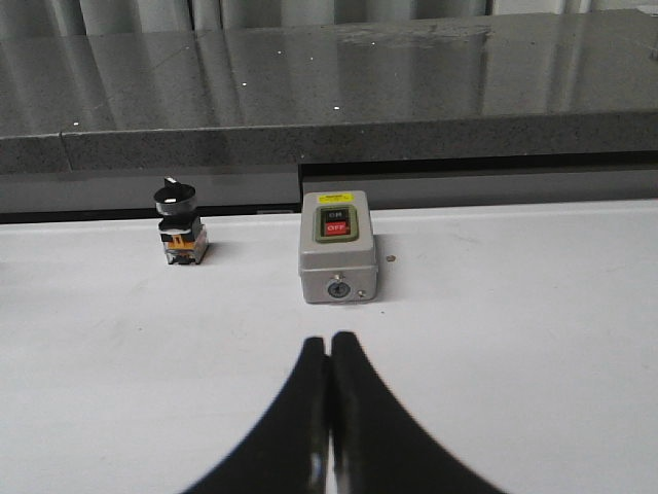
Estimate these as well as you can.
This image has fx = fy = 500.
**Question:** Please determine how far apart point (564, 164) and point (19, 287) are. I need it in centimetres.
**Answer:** Point (564, 164) and point (19, 287) sit about 49.8 centimetres from each other.

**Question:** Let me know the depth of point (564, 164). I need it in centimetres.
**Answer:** From the viewpoint of this photo, point (564, 164) is 47.8 centimetres away.

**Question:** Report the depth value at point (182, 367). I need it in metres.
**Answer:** The camera is separated from point (182, 367) by 0.333 metres.

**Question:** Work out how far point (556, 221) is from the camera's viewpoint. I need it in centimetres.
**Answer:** The distance between the lens and point (556, 221) is 46.3 centimetres.

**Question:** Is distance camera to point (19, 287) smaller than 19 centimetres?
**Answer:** No

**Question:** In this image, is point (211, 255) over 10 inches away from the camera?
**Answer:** Yes

